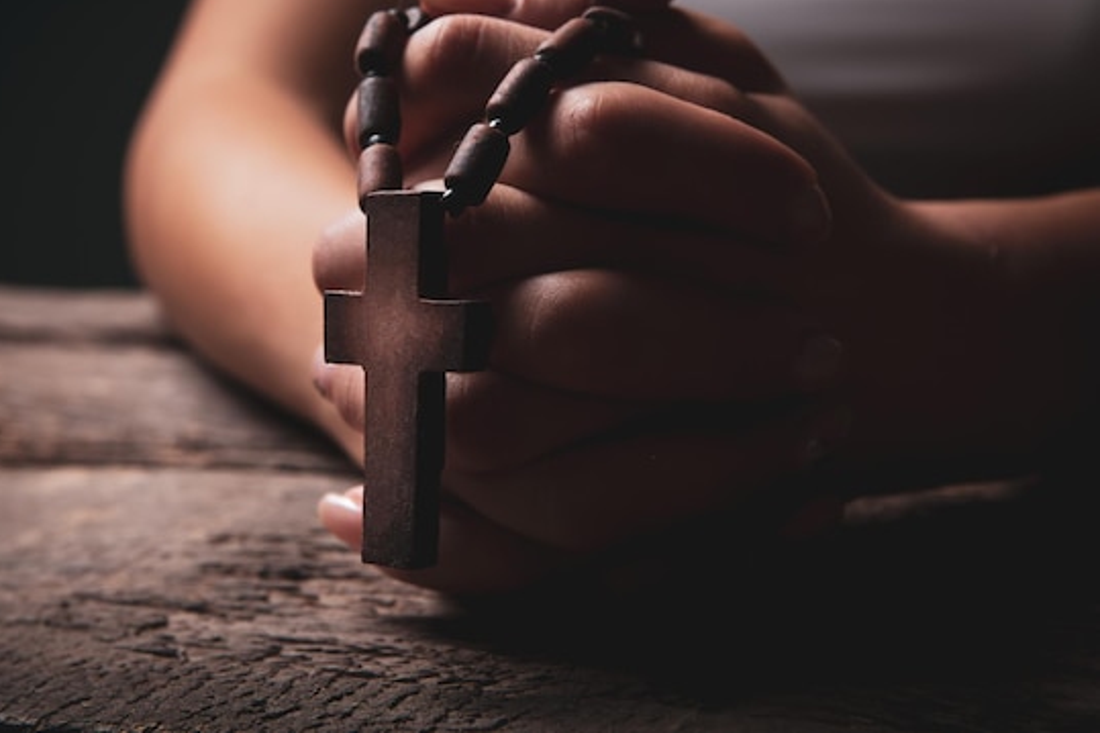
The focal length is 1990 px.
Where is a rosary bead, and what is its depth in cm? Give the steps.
Pixel: (476, 166)
Edge pixels: (452, 209), (496, 129)
Apparent size = sqrt((496 - 452)^2 + (209 - 129)^2) = 91 px
Real size: about 1.5 cm
Depth = focal length * real size / apparent size = 1990 * 1.5 / 91 = 32.8 cm
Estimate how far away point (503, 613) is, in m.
0.38
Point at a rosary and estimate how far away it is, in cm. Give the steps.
Pixel: (415, 272)
Edge pixels: (366, 558), (566, 23)
Apparent size = sqrt((566 - 366)^2 + (558 - 23)^2) = 571 px
Real size: about 9.6 cm
Depth = focal length * real size / apparent size = 1990 * 9.6 / 571 = 33.5 cm
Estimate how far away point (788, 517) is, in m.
0.37
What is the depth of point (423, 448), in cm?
33.4
